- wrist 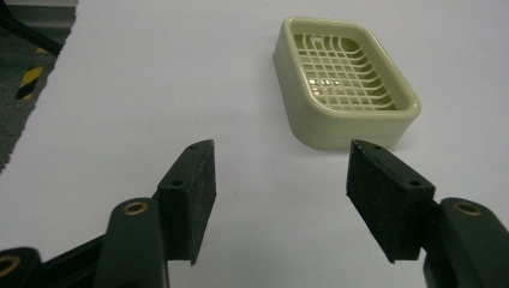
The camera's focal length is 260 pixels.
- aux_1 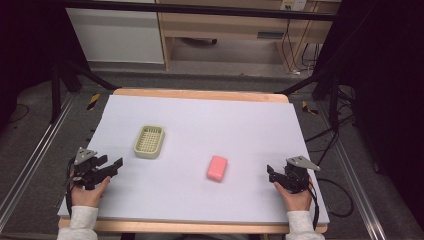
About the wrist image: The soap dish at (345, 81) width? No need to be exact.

about 9cm

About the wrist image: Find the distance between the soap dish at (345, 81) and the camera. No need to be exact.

about 21cm

